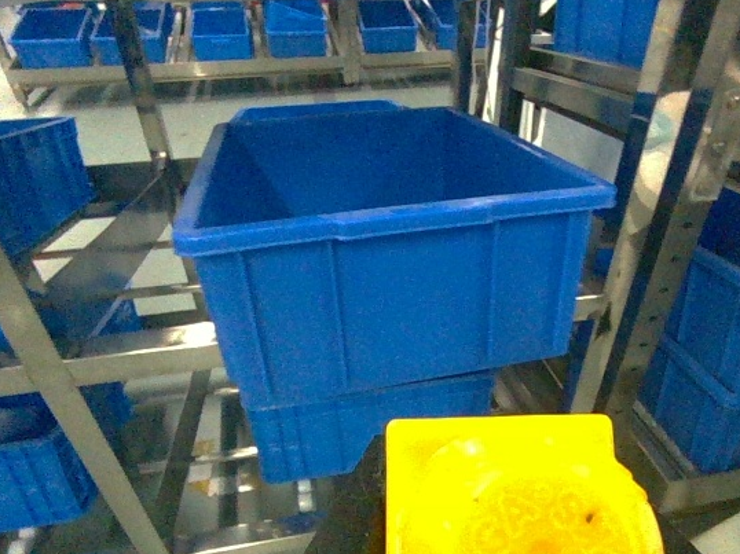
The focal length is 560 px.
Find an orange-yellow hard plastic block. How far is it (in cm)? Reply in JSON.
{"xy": [519, 540], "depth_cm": 6.3}
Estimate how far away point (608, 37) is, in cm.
107.2
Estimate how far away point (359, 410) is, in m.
0.91
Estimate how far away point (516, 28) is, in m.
1.12
